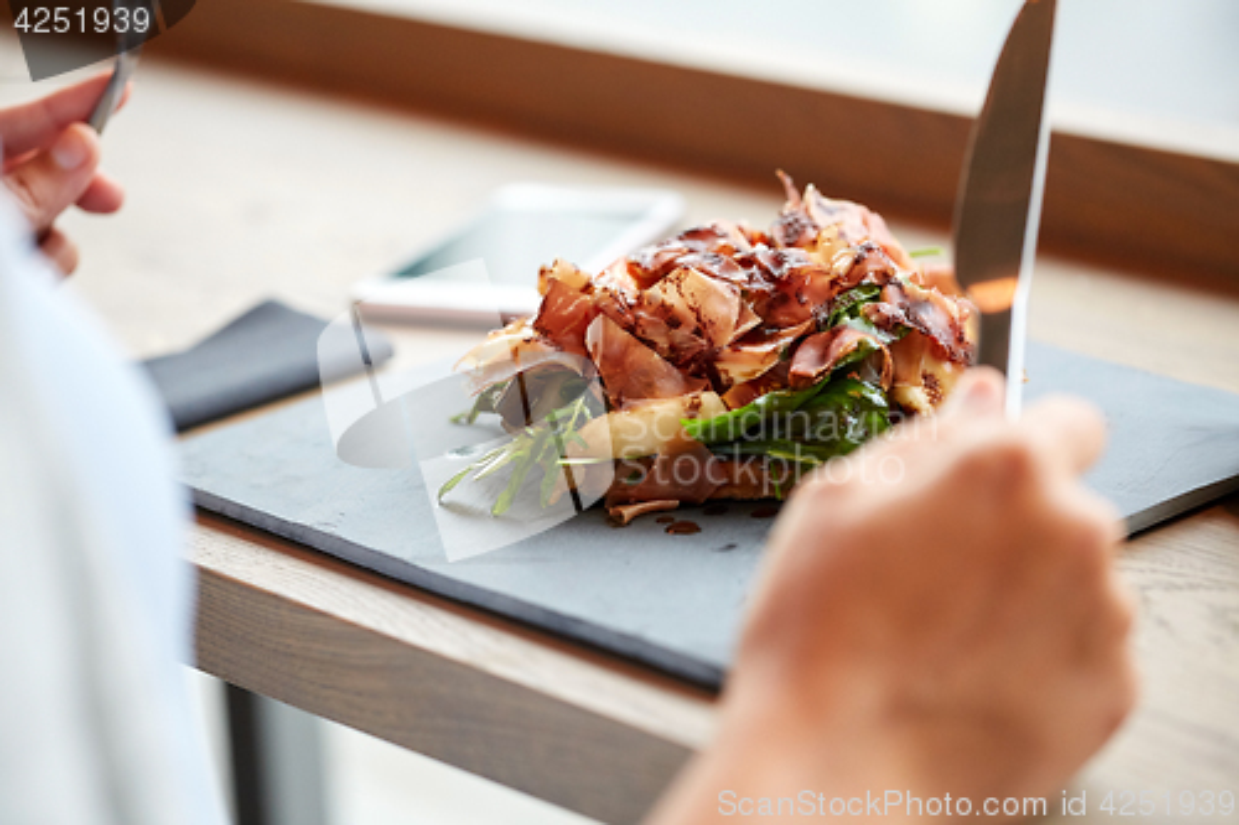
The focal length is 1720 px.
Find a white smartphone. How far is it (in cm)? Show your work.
Pixel: (519, 251)
Edge pixels: (360, 308), (677, 194)
Apparent size = √((677 - 360)² + (308 - 194)²) = 337 px
Real size ≈ 13.0 cm
Distance = focal length · real size / apparent size = 1720 · 13.0 / 337 = 66.4 cm
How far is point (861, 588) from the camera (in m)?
0.32
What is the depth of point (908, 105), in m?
0.71
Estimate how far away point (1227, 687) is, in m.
0.38
